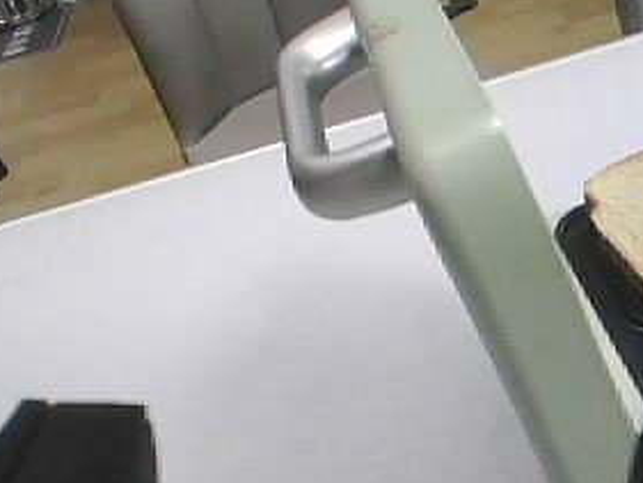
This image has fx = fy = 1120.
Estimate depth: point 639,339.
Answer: roughly 49.8 centimeters
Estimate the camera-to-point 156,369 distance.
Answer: roughly 68.4 centimeters
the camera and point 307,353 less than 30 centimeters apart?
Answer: no
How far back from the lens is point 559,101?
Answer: roughly 82.5 centimeters
